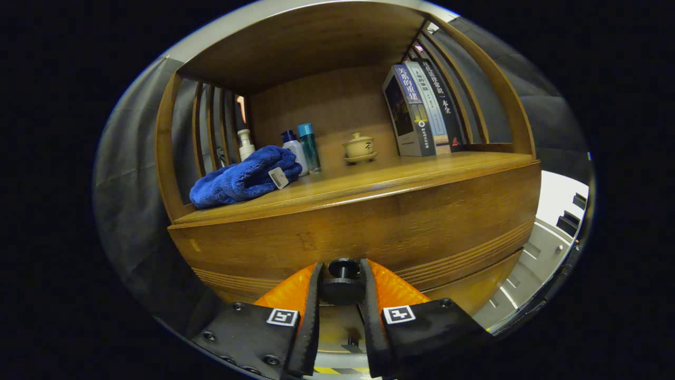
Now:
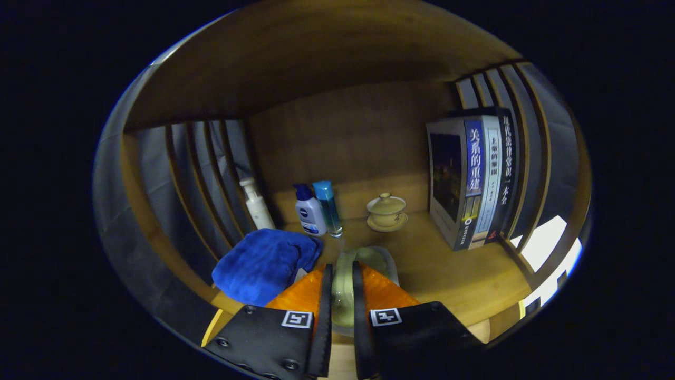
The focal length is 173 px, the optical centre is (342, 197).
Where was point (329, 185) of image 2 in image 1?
[309, 125]
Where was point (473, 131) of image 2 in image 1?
[400, 69]
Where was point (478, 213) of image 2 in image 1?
[427, 117]
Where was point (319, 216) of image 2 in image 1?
[301, 152]
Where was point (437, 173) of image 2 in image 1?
[395, 113]
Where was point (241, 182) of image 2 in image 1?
[239, 131]
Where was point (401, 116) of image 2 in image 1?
[363, 86]
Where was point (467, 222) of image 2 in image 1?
[421, 125]
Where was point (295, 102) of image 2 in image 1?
[287, 84]
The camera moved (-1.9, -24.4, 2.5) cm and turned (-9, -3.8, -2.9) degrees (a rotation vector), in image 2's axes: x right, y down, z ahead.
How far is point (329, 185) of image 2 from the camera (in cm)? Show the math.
Same point in image 1: (309, 125)
Lens distortion: too large to triangulate
Depth ≈ 33.6 cm
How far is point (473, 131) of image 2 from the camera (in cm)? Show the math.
Same point in image 1: (400, 69)
Lens distortion: too large to triangulate
Depth ≈ 16.4 cm
